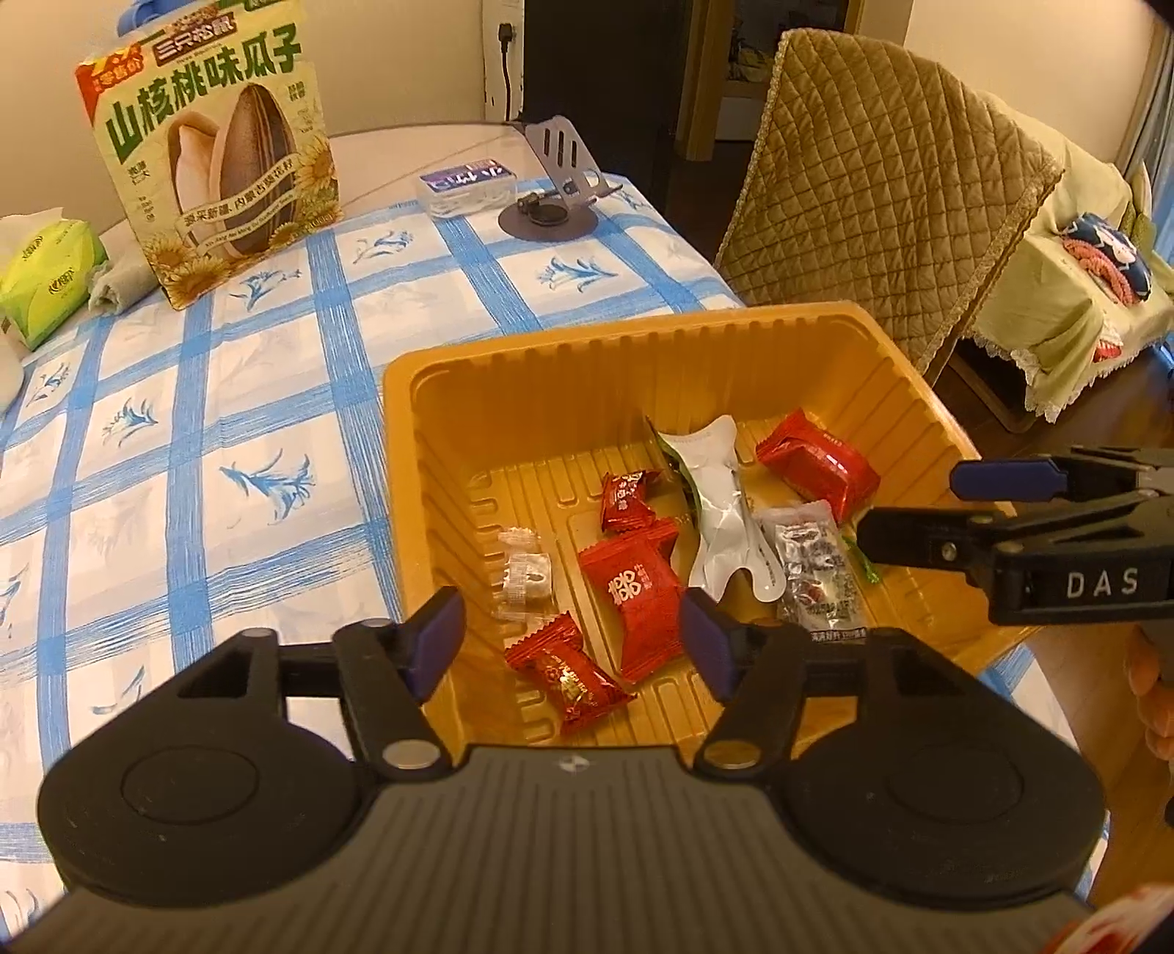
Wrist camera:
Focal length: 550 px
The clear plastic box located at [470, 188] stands 30 millimetres high.
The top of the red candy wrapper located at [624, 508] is 21 millimetres above the table.
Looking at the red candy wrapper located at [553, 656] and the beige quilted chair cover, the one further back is the beige quilted chair cover.
